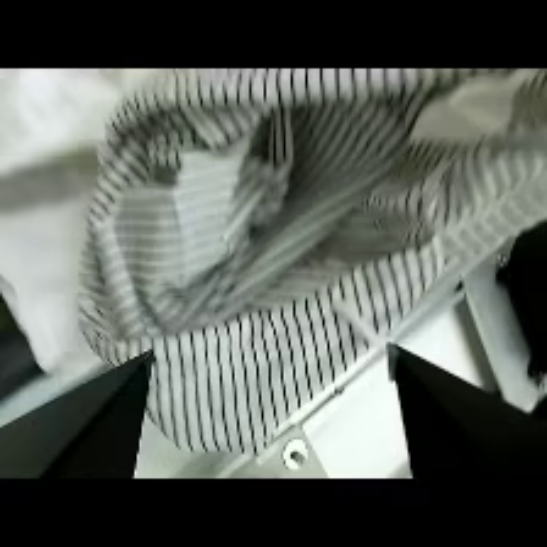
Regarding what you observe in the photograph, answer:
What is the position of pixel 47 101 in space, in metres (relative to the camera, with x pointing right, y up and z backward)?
(-0.101, 0.088, -0.285)

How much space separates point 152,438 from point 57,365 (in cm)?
8.4

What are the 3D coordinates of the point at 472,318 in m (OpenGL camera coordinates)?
(0.185, -0.031, -0.500)

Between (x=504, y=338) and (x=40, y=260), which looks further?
(x=504, y=338)

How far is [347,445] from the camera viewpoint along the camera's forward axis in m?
0.459

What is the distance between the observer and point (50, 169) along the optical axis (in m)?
0.327

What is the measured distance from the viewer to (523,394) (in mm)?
533

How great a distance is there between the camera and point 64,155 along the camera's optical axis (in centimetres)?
32.1

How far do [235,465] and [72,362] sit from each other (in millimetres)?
135

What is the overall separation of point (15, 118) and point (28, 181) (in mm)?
49

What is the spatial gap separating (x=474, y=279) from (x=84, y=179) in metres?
0.325

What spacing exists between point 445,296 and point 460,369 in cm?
6.9

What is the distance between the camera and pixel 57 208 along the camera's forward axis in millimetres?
332

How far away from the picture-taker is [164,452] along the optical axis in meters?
0.393

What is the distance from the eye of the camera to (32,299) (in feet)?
1.079

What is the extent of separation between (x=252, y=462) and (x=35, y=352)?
0.548 ft

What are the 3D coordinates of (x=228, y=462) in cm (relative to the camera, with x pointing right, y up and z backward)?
(-1.9, -12.6, -40.8)

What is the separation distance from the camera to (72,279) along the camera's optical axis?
33.8cm

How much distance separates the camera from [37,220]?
0.328 metres

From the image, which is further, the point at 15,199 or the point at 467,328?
the point at 467,328

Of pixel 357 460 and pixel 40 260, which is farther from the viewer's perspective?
pixel 357 460
